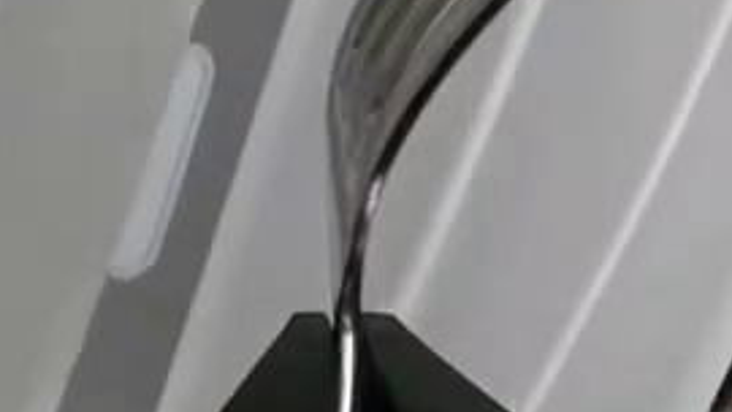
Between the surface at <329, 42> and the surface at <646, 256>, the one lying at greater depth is the surface at <646, 256>.
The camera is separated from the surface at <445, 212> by 20.9 cm.
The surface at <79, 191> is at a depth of 14.5 cm.
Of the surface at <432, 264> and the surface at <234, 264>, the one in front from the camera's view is the surface at <234, 264>.
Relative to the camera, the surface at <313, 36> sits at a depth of 16.4 cm.
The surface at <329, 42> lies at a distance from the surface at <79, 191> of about 5.5 cm.
